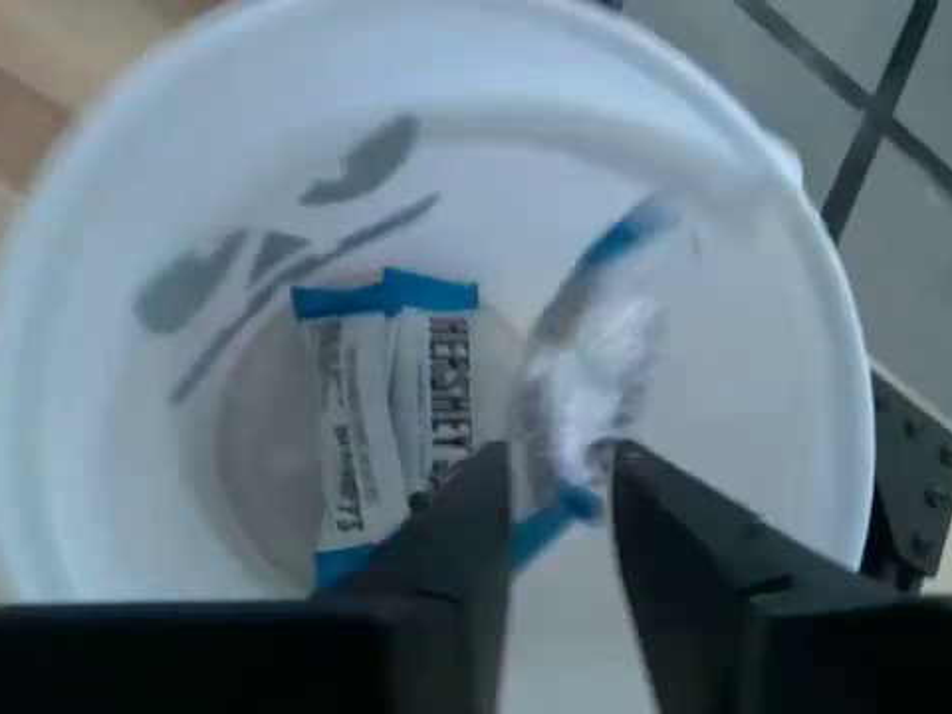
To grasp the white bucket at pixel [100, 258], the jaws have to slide left.
